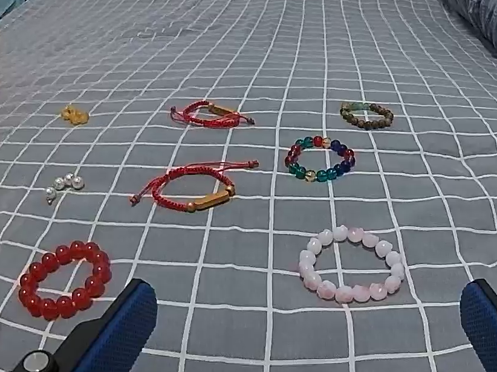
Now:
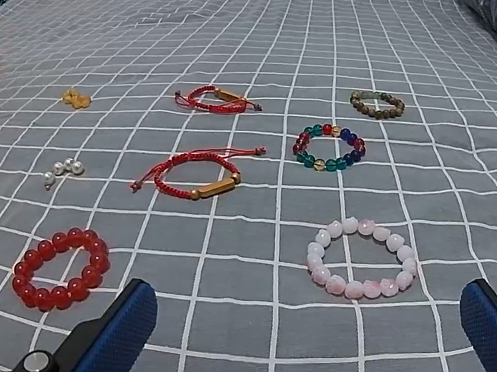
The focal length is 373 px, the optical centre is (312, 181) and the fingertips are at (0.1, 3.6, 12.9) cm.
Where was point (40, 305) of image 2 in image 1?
[45, 314]
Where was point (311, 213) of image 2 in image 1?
[302, 222]
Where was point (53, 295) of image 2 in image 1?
[58, 304]
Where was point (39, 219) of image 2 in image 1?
[42, 233]
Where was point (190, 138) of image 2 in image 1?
[185, 152]
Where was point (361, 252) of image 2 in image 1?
[351, 258]
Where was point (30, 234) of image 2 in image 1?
[34, 247]
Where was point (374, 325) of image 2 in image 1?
[364, 327]
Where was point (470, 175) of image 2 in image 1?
[457, 181]
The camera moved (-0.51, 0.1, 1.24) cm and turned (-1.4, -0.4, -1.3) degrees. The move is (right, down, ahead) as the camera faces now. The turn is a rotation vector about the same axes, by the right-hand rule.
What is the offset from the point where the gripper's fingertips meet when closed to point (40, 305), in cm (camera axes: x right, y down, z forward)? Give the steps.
Same point in image 1: (45, 314)
Lens distortion: too large to triangulate
Depth by eye: about 18.2 cm
Right of the camera: about -17.5 cm
Down from the camera: about 8.0 cm
From the fingertips = (right, down, depth) - fingertips = (-17.5, 8.0, 18.2) - (0.1, 3.6, 12.9) = (-17.6, 4.4, 5.3) cm
Between the fingers? no
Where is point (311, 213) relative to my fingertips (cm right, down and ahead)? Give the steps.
Same point in image 1: (302, 222)
Lens distortion: small
With the camera's turn undone = (302, 222) rotated by (1.4, 0.4, 1.3) degrees = (304, 213)
Disparity in x = 304 - 311 = -7 px, too small to triangulate
Depth by eye: about 28.2 cm
Right of the camera = (x - centre x) * depth / focal length = (311 - 312) * 28.2 / 373 = -0.1 cm
Down from the camera = (y - centre y) * depth / focal length = (213 - 181) * 28.2 / 373 = 2.4 cm
From the fingertips = (right, down, depth) - fingertips = (-0.1, 2.4, 28.2) - (0.1, 3.6, 12.9) = (-0.2, -1.2, 15.3) cm
Between the fingers? no
